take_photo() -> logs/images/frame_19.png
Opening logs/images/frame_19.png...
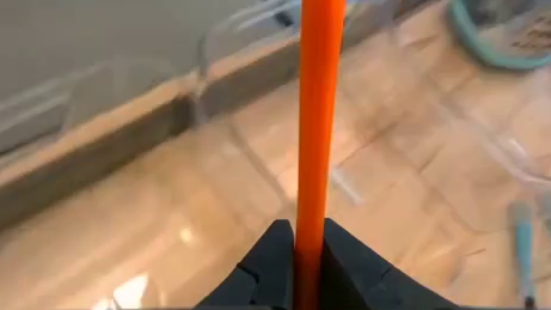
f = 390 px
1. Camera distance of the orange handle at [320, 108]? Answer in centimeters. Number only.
7.5
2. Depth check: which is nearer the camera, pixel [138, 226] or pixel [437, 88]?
pixel [138, 226]
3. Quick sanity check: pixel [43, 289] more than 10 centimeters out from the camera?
yes
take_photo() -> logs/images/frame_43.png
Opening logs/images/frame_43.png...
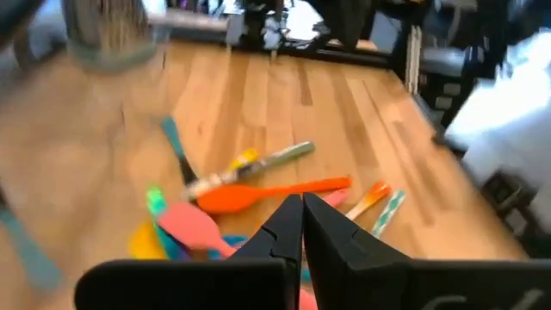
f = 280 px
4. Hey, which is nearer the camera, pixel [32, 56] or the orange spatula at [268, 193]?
orange spatula at [268, 193]
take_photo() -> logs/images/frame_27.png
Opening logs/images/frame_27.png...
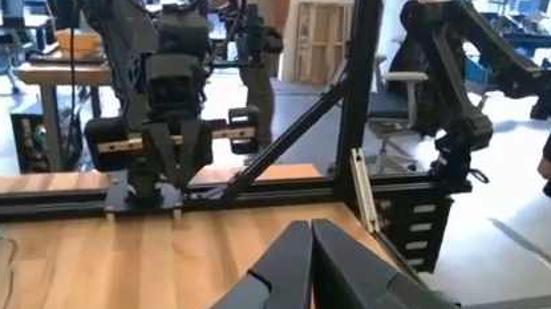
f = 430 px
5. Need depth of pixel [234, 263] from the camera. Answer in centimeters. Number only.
60.6
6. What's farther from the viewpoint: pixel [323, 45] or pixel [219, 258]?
pixel [323, 45]
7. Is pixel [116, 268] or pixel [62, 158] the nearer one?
pixel [116, 268]
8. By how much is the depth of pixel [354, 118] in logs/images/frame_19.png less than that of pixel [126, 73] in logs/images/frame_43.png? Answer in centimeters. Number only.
14.7
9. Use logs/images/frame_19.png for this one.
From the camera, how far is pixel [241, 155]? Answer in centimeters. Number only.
30.9
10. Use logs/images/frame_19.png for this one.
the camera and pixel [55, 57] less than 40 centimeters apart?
yes
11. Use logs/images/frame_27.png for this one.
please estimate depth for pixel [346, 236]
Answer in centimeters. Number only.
9.3
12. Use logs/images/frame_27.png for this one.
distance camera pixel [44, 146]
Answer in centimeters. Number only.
231.4
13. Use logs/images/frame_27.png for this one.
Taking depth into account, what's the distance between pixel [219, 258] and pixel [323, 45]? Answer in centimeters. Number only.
423.5
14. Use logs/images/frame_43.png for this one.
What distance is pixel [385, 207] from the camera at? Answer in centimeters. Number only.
35.8
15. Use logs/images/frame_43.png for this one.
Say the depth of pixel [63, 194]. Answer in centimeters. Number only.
31.3
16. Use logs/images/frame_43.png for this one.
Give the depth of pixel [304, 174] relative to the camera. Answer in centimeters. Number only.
38.8
